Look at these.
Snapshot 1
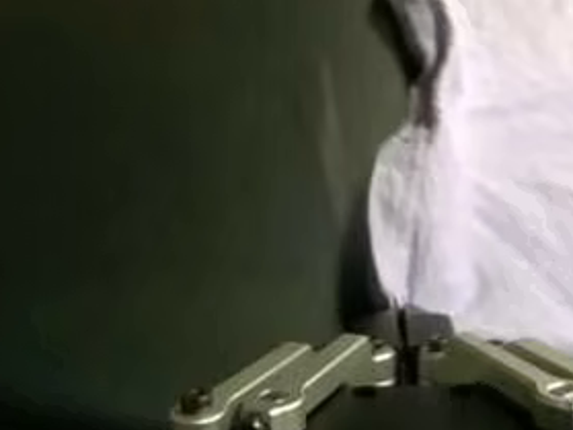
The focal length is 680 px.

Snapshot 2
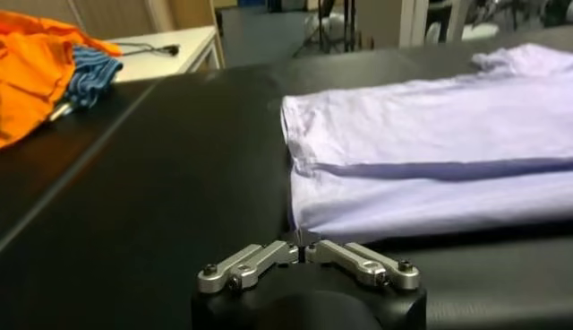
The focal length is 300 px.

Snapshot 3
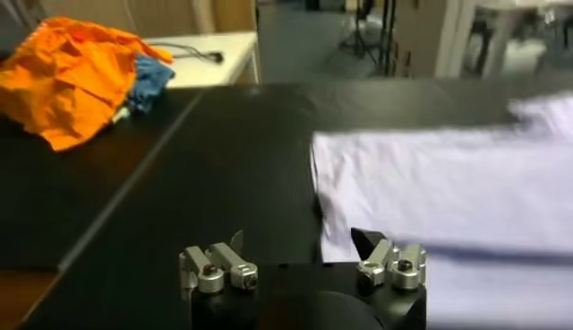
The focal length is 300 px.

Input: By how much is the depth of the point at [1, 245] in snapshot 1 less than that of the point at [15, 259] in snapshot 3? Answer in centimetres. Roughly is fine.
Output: 9 centimetres
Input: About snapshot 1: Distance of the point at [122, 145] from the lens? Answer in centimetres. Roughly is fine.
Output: 28 centimetres
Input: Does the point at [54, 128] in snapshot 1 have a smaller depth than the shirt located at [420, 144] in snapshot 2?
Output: yes
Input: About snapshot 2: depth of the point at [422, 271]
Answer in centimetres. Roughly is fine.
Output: 21 centimetres
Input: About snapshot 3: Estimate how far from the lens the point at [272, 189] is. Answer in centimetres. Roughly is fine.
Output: 40 centimetres
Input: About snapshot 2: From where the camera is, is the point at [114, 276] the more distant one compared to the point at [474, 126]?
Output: no
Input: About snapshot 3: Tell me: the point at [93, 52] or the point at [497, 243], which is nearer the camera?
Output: the point at [497, 243]
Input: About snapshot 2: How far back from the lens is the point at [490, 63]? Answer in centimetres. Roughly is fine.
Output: 48 centimetres
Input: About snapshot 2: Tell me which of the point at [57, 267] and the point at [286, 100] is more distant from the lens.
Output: the point at [286, 100]
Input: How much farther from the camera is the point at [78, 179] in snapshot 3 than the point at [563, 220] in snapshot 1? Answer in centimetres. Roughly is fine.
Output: 16 centimetres
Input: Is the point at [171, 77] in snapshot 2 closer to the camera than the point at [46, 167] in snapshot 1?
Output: no
